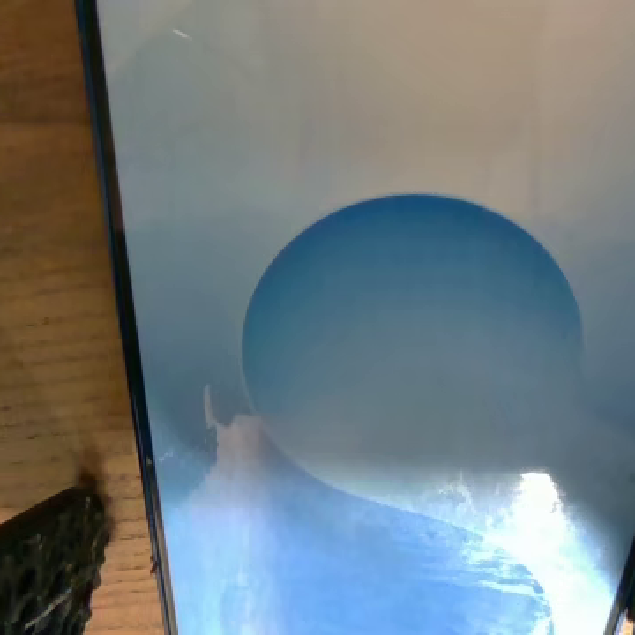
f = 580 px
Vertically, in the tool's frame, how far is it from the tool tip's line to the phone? Up 0.058m.
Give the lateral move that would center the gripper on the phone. Right 0.008m.
